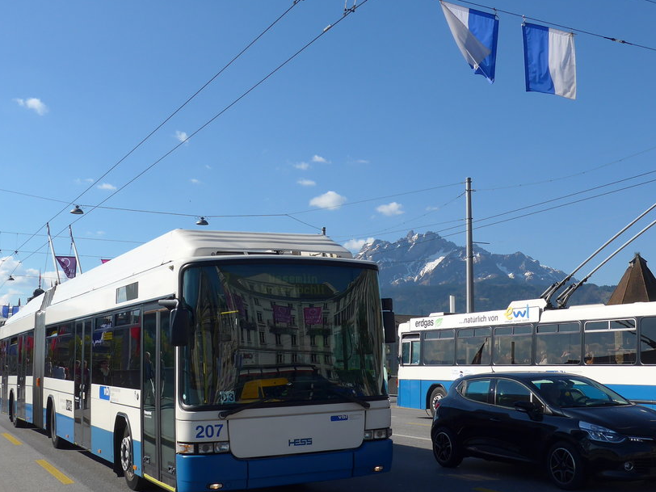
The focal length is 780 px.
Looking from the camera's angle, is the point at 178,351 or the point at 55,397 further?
the point at 55,397

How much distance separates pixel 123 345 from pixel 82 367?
2820mm

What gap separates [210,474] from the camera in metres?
8.12

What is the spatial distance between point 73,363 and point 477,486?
742cm

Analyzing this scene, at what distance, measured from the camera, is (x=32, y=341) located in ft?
60.4

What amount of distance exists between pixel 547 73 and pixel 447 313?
1070 centimetres

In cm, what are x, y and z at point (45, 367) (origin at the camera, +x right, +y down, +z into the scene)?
(-606, 262, 1659)

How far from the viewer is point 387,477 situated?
11302 millimetres

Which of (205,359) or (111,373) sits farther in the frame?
(111,373)

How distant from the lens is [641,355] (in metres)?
16.8

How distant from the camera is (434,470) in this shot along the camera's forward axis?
12.0 m

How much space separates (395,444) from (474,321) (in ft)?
24.0

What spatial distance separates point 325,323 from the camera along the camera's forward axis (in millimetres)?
8895

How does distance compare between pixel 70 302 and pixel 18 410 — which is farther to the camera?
pixel 18 410

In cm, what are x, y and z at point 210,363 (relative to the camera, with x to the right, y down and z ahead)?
(-126, 126, 832)

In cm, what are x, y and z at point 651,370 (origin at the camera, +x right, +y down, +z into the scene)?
(677, 261, 1652)

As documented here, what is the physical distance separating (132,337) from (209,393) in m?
2.56

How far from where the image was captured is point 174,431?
330 inches

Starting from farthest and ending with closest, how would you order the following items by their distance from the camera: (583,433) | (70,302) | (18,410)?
1. (18,410)
2. (70,302)
3. (583,433)

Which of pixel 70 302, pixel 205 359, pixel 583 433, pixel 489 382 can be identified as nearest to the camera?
pixel 205 359

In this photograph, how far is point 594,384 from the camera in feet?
37.1

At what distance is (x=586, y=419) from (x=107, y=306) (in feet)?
23.3

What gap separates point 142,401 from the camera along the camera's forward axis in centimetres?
966
